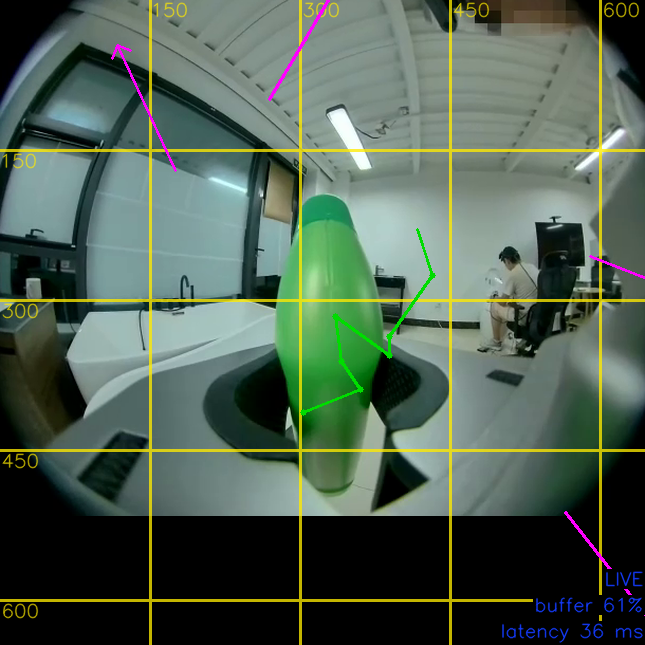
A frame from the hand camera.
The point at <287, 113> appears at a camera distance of 1.56 meters.
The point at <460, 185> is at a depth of 1.99 meters.
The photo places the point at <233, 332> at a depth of 0.81 meters.
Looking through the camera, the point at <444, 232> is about 2.14 meters away.
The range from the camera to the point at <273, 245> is 2.13 meters.
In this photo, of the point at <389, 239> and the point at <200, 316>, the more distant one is the point at <389, 239>.
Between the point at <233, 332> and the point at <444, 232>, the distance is 2.92 meters.
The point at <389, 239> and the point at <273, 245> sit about 1.87 meters from each other.
